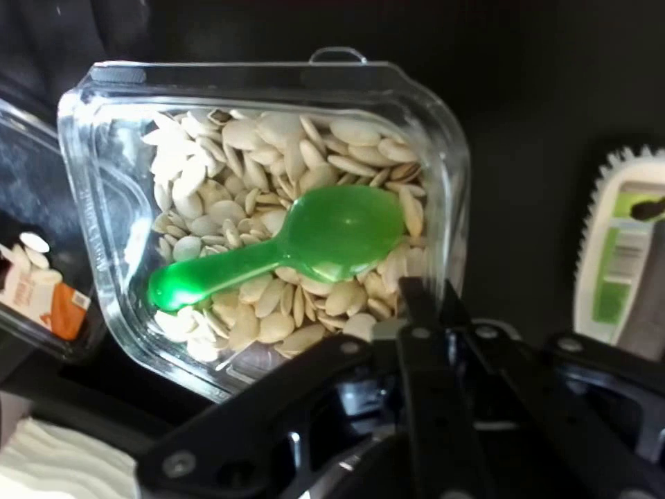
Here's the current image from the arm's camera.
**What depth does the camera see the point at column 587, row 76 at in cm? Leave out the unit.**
22.5

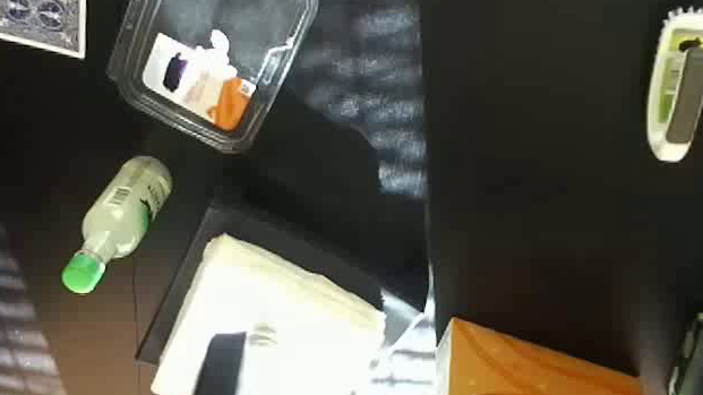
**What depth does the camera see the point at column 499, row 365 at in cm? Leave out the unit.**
78.0

